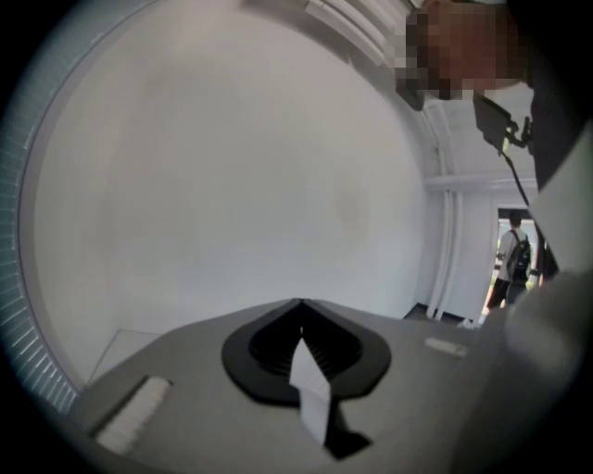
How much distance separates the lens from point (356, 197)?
649 mm

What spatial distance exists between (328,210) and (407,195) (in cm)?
94.2

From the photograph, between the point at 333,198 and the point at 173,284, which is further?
the point at 333,198

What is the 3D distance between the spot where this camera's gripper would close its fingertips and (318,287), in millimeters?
528

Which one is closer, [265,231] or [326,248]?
[265,231]

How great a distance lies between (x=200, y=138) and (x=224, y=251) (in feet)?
1.15

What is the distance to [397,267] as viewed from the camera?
1001 mm

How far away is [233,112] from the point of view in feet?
1.12

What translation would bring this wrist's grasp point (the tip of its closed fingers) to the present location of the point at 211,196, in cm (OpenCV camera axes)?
(-25.2, -16.5, 25.3)

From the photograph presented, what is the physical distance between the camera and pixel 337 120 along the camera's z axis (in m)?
0.55

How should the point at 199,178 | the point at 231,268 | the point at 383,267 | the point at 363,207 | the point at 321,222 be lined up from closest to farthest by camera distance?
the point at 199,178, the point at 231,268, the point at 321,222, the point at 363,207, the point at 383,267

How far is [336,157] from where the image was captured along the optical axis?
1.841ft

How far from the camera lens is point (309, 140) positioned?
0.48 m

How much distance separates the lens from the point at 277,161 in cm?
43.9

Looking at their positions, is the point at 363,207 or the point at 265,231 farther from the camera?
the point at 363,207

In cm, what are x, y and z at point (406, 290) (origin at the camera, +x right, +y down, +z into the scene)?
(117.0, 58.9, 120.2)

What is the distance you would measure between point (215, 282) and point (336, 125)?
0.82 meters

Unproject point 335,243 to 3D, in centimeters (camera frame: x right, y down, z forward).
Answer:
(17.9, 4.0, 61.3)

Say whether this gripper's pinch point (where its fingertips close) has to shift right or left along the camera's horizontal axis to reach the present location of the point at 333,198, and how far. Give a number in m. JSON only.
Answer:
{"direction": "right", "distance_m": 0.150}

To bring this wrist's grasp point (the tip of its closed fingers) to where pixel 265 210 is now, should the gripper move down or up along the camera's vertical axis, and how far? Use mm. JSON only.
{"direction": "up", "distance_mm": 133}

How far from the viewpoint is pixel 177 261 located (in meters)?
0.34

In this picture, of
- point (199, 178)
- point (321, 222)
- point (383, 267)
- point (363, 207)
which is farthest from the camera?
point (383, 267)

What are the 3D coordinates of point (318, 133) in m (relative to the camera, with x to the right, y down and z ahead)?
(0.092, -0.420, 0.501)

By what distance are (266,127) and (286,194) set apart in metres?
0.25

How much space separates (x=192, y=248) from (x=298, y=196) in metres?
0.39

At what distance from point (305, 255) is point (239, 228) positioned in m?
0.27

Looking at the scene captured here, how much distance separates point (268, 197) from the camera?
0.44m
